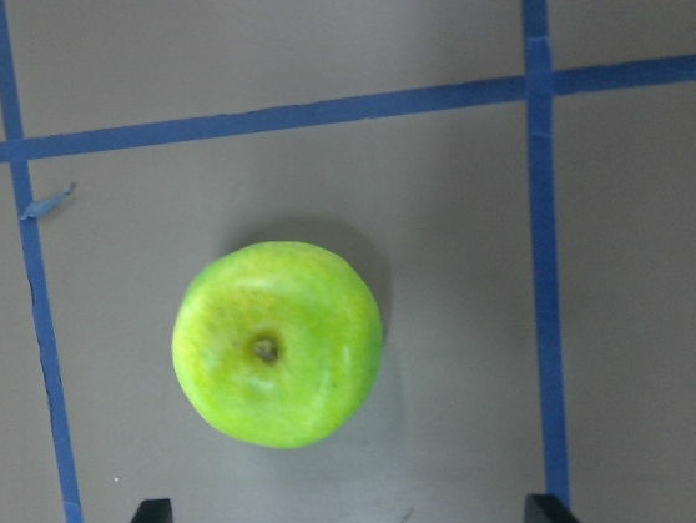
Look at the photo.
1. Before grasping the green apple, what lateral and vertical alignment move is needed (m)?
left 0.020 / up 0.042
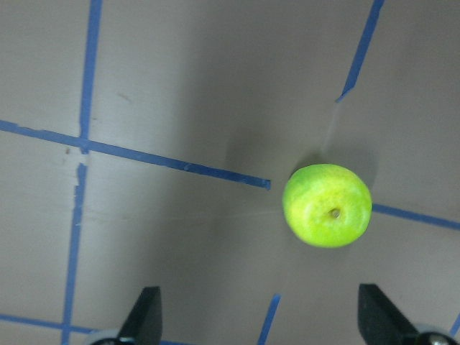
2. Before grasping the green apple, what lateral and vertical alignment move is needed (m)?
right 0.078 / up 0.014
